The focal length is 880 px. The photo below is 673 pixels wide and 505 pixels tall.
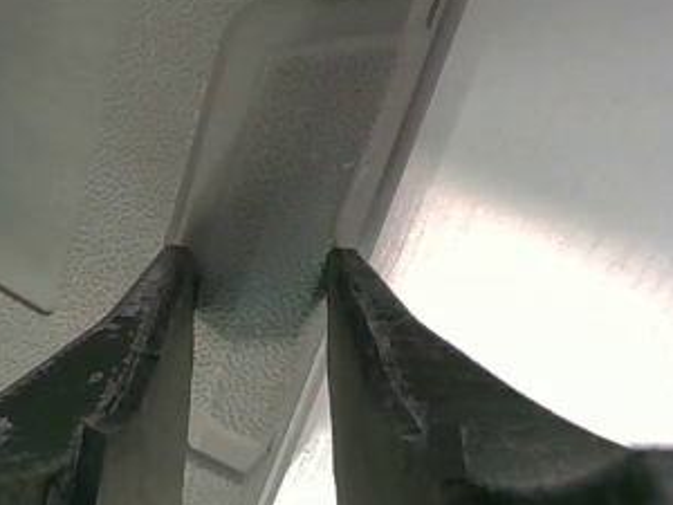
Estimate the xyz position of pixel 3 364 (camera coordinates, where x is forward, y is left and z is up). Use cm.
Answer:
(16.9, 6.5, -2.2)

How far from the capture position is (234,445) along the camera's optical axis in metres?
0.160

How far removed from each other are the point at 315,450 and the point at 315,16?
0.117 meters

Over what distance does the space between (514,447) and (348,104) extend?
7.0 cm

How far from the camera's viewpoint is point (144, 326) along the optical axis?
105mm

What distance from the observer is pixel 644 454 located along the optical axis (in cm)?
3.7

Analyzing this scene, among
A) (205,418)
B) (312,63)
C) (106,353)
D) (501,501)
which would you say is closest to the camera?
(501,501)

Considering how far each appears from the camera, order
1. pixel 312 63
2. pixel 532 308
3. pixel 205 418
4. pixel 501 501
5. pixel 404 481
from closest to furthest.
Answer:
pixel 501 501
pixel 404 481
pixel 312 63
pixel 205 418
pixel 532 308

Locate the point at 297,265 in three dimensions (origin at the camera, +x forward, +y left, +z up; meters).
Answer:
(0.143, 0.007, -0.002)

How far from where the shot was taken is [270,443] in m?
0.161

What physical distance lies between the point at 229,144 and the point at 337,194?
19mm

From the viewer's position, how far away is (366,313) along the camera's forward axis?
4.37 inches

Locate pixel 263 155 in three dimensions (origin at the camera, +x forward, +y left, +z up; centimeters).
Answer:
(13.6, 1.2, 1.5)

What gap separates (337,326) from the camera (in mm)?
123

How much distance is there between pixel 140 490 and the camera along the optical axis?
0.077 meters

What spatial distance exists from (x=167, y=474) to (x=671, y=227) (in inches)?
4.33

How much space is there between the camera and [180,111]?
13.8 cm

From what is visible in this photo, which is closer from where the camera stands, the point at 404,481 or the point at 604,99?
the point at 404,481

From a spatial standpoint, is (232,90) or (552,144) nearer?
(232,90)

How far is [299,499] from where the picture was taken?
0.716 ft

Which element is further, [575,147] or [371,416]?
[575,147]

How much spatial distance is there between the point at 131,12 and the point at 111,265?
0.148 ft

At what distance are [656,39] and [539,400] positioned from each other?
0.076 m
